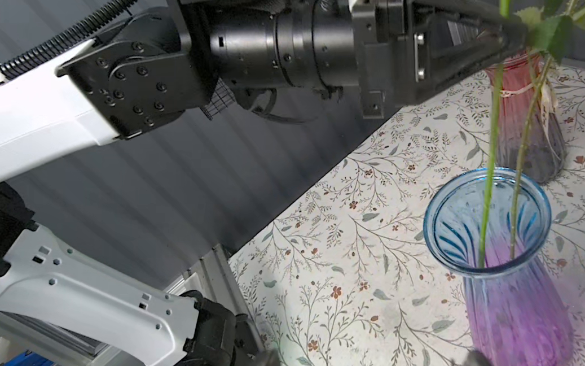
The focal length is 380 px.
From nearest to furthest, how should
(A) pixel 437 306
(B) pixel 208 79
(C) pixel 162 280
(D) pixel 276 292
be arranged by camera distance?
(B) pixel 208 79 < (A) pixel 437 306 < (D) pixel 276 292 < (C) pixel 162 280

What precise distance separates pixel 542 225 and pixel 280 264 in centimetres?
50.7

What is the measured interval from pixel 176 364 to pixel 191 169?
14.33 inches

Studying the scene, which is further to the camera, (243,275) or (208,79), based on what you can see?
(243,275)

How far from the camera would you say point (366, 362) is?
0.499m

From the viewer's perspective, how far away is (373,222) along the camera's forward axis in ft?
2.120

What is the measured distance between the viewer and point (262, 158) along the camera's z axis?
810mm

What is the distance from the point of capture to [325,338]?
0.557 metres

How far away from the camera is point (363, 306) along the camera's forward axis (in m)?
0.553

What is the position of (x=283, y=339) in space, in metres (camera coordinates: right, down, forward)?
(-0.007, 0.216, 0.599)

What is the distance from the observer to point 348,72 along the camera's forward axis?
0.237 m

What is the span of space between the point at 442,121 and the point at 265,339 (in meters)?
0.484

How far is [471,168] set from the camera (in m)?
0.601

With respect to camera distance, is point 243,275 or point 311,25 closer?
point 311,25

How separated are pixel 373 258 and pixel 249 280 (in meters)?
0.238

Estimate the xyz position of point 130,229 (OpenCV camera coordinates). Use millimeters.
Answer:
(-280, 75, 770)

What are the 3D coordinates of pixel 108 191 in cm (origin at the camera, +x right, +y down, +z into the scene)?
(-30.1, 0.9, 73.0)

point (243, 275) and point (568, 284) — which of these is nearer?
point (568, 284)

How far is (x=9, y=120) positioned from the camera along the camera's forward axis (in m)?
0.286

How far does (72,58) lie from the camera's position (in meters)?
0.262

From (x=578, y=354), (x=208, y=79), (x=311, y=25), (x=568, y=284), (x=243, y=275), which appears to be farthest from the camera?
(x=243, y=275)

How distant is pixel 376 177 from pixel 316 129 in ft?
0.609

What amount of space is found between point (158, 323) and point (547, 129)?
51.2cm
